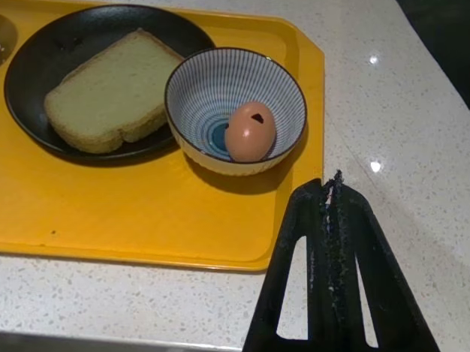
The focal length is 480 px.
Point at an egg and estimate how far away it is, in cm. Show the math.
Position in the image: (251, 130)
Opposite edges: (250, 102), (250, 162)
Apparent span = 162 − 102 = 60 px
Real span ≈ 4.6 cm
Distance = focal length × real span / apparent span = 480 × 4.6 / 60 = 36.8 cm
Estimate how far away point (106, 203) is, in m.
0.387
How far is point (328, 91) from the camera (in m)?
0.467
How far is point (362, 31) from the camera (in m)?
0.516
